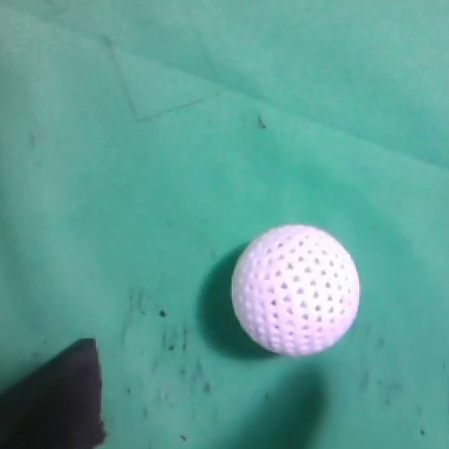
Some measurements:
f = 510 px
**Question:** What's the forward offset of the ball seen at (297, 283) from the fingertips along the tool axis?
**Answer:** Something like 2.5 centimeters.

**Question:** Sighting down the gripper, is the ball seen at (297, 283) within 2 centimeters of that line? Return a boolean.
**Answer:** true

